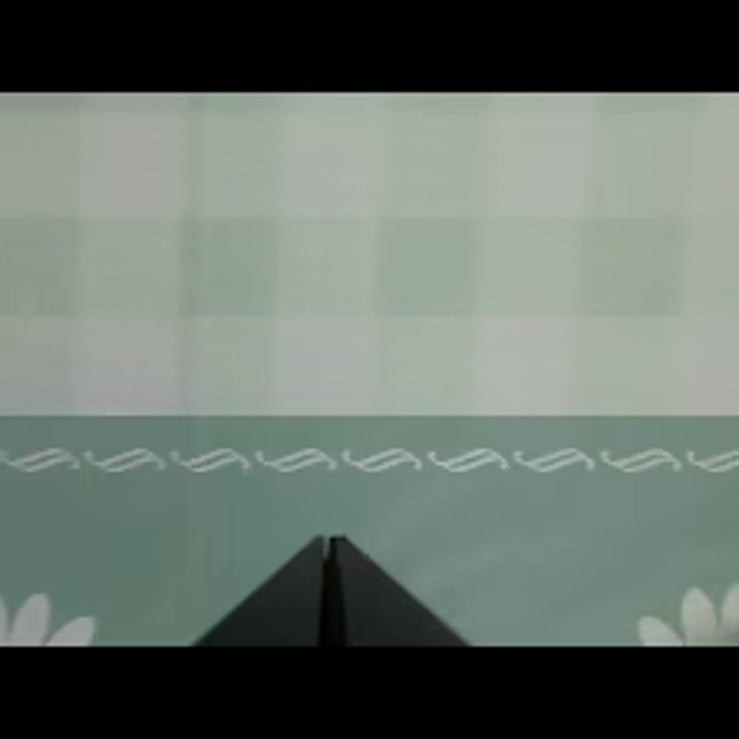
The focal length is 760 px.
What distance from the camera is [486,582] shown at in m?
0.320

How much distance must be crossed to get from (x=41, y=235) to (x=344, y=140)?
130mm

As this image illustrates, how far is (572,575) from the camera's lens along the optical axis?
319 millimetres

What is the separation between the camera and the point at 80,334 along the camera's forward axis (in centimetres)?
31.5

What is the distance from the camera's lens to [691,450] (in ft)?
1.017

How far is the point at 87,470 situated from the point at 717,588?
0.882ft

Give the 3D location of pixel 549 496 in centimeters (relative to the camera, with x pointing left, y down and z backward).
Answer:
(-9.5, 3.5, -31.5)

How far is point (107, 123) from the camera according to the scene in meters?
0.308

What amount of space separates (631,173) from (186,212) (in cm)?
17.8

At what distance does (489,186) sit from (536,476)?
12.0 centimetres

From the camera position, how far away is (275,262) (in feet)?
1.016

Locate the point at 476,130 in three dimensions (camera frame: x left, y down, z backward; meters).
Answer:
(-0.062, -0.112, -0.301)

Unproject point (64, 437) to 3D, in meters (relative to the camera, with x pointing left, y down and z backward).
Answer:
(0.108, 0.011, -0.320)

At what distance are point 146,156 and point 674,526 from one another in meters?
0.265

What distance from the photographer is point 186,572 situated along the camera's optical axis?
1.062ft

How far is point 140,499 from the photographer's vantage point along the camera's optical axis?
321mm

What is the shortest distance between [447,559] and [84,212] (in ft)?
0.685

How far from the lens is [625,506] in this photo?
0.314 meters
